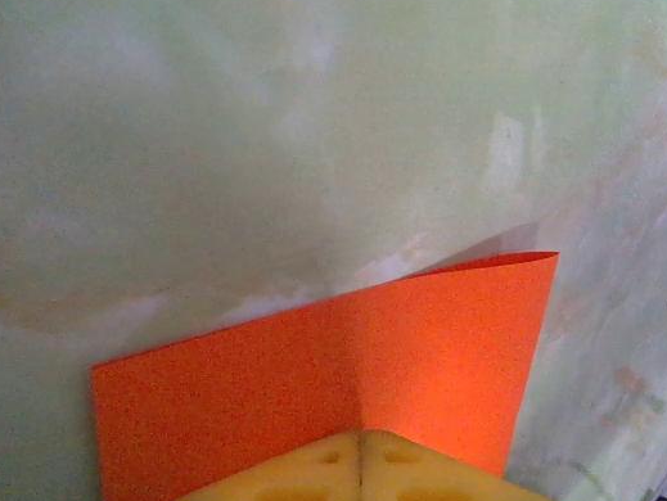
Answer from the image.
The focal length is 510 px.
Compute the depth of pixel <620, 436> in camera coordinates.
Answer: 24.1 centimeters
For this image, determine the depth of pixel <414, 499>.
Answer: 6.9 centimeters
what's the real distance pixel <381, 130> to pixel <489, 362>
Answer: 6.4 centimeters
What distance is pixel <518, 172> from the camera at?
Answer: 10.6 centimeters
